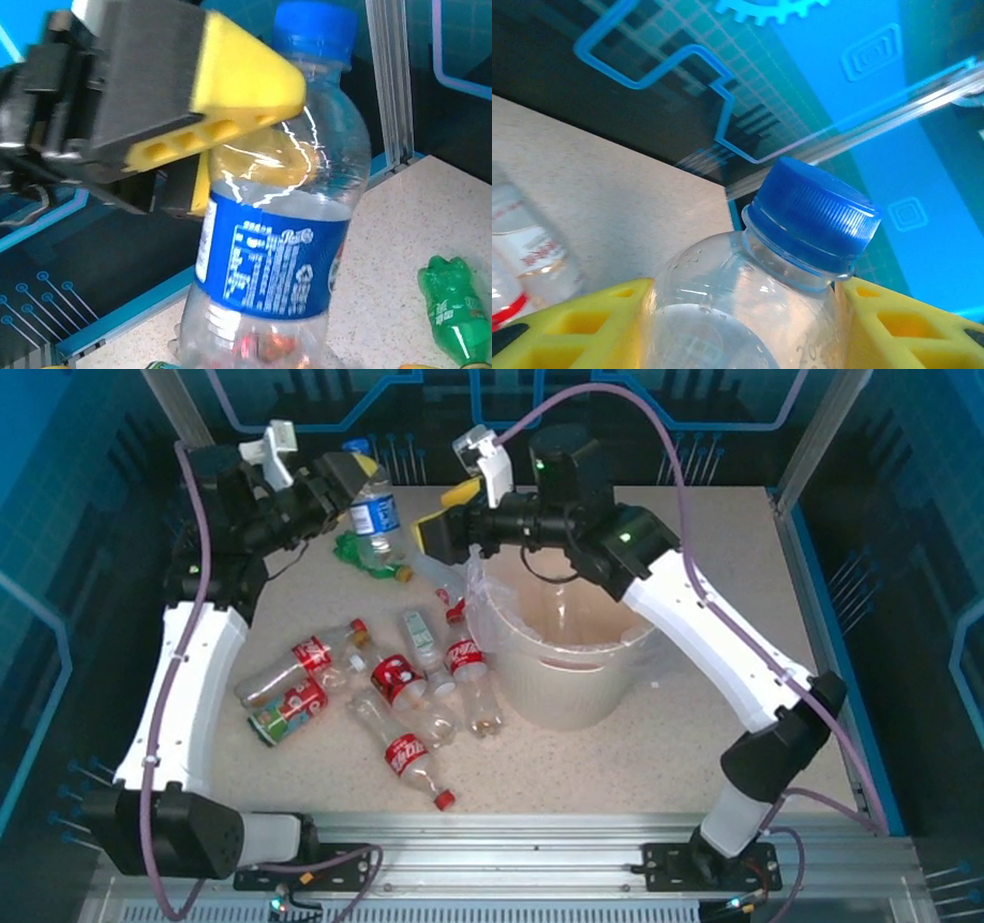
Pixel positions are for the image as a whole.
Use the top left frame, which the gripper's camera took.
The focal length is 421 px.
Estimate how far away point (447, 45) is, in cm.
59.0
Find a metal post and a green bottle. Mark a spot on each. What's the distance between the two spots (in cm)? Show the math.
Metal post: at (387, 66), depth ~ 68.5 cm
Green bottle: at (451, 313), depth ~ 45.5 cm
Gap in the image plane ~ 36.0 cm
Depth gap = 68.5 - 45.5 = 23.0 cm
Total distance = sqrt(gap in the image plane**2 + depth gap**2) = sqrt(36.0**2 + 23.0**2) = 42.7 cm
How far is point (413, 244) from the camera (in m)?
0.614
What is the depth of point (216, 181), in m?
0.161
